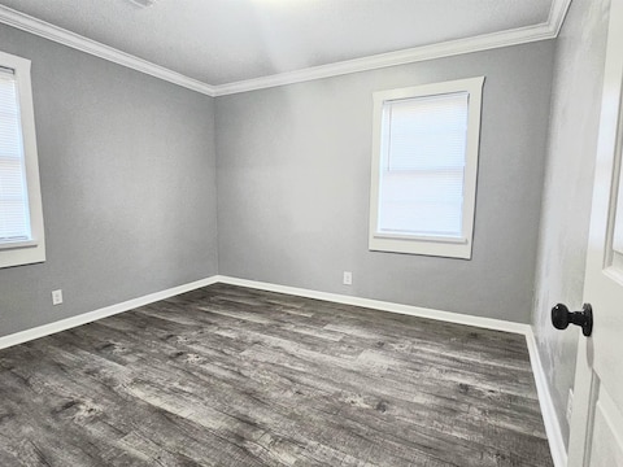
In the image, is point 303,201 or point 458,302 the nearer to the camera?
point 458,302

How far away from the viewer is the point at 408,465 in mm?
1509

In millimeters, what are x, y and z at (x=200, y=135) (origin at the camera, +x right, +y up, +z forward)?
(-1394, 1230, 4203)

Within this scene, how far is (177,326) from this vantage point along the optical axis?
3086mm

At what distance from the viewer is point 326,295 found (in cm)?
384

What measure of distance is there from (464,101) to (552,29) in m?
0.75

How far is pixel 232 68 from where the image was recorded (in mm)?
3629

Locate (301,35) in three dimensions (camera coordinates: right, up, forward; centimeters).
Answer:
(-8, 169, 285)

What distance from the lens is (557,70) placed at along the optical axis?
2.42m

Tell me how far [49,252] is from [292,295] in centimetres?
240

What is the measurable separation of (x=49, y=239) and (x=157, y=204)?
1100mm

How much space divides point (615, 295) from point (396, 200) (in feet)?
9.33

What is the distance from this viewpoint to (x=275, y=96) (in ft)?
12.9

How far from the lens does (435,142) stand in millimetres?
3158

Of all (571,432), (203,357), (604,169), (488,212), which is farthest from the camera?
(488,212)

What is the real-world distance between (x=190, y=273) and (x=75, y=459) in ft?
9.12

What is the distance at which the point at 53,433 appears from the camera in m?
1.69

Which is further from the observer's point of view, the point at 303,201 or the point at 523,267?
the point at 303,201

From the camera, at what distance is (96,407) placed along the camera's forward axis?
6.21ft

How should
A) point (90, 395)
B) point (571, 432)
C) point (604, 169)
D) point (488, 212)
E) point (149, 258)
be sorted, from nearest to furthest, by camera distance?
point (604, 169)
point (571, 432)
point (90, 395)
point (488, 212)
point (149, 258)

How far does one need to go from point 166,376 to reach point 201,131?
3022 millimetres

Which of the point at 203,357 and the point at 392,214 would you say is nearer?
the point at 203,357

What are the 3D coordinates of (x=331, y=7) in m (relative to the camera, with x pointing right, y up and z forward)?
(0.14, 1.63, 2.41)
